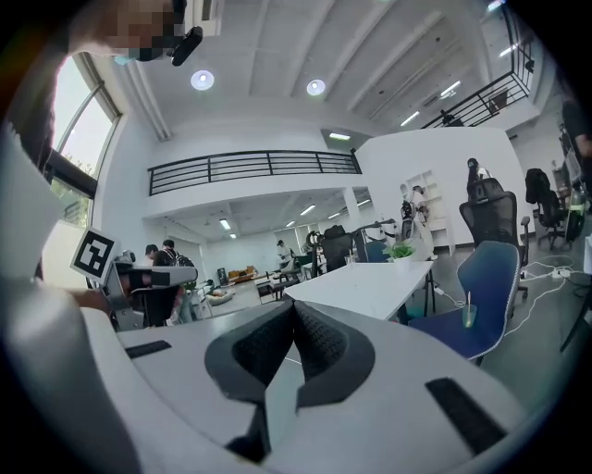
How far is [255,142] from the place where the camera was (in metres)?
3.405

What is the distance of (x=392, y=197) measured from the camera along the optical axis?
330.6 centimetres

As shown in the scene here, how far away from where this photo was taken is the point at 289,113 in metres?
3.682

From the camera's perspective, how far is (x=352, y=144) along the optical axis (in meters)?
5.828

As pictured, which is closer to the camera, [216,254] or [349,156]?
[349,156]

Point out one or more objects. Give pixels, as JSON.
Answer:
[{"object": "cup", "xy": [468, 317]}]

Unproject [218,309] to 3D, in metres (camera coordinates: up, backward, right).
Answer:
(-2.249, -3.587, -2.334)

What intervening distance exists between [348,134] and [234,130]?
14.061 ft

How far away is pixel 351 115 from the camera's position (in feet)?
15.279

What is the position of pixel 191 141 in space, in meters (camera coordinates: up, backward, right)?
(2.523, -2.830, -2.824)

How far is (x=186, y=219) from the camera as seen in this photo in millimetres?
3751

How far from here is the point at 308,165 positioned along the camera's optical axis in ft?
12.341

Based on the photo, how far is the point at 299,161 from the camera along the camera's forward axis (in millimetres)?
3670

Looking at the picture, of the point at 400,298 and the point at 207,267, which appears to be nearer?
the point at 400,298

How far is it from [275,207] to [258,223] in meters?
1.723

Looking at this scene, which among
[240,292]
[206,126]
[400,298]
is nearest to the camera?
[400,298]

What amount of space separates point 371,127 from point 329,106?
2211 mm

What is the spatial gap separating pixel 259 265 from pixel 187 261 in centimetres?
624.5
